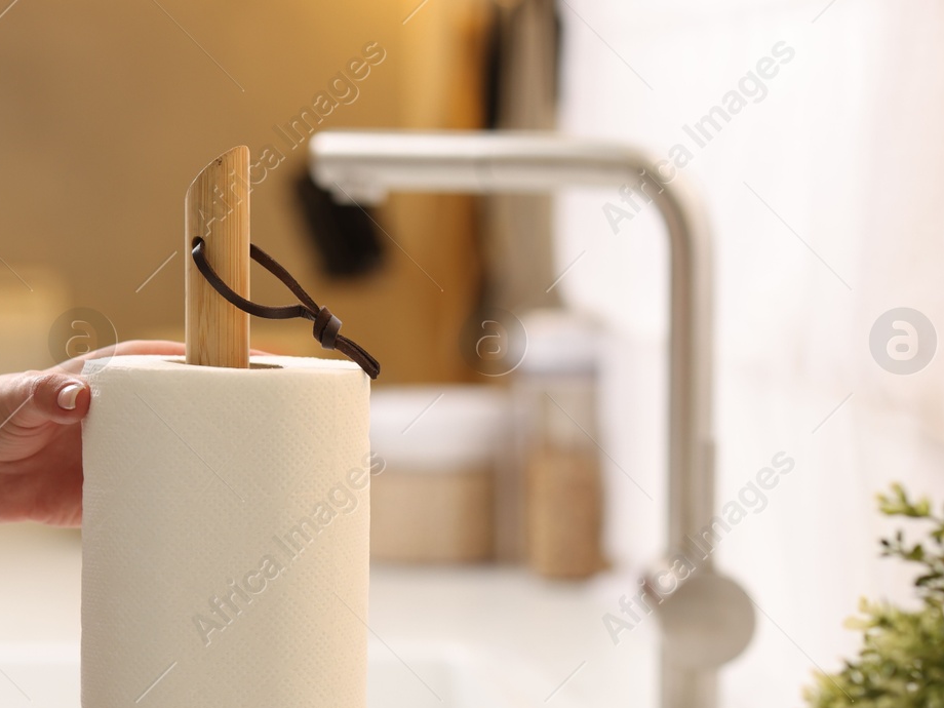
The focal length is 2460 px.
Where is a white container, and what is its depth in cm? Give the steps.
Location: (436, 471)
Edges: (425, 561), (446, 388)
Apparent span = √((446 - 425)² + (561 - 388)²) = 174 px
Physical span ≈ 14.4 cm
Depth = focal length × physical span / apparent span = 2460 × 14.4 / 174 = 203.6 cm
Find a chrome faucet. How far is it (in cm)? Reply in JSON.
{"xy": [691, 504], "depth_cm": 127.4}
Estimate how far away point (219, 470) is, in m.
0.88
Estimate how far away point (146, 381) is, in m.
0.89
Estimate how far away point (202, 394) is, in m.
0.88
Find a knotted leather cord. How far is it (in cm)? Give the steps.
Location: (287, 311)
Edges: (192, 246), (379, 363)
Apparent span = √((379 - 192)² + (363 - 246)²) = 221 px
Physical span ≈ 8.2 cm
Depth = focal length × physical span / apparent span = 2460 × 8.2 / 221 = 91.3 cm
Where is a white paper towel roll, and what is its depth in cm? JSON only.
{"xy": [225, 662], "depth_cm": 88.8}
